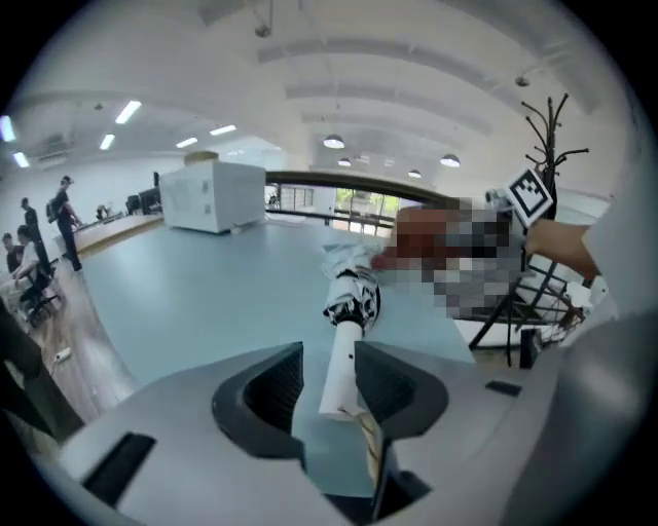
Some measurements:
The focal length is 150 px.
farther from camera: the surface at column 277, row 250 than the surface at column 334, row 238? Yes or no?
No.
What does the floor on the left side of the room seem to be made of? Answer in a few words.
Wood or wood-look planks
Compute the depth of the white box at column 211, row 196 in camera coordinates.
43.3 cm.
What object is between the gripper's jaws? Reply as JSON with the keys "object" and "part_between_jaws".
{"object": "folded umbrella", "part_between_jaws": "white handle"}
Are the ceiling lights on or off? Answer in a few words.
They are on
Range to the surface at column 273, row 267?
34.9 cm.
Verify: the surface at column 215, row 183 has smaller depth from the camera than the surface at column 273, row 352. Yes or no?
No.
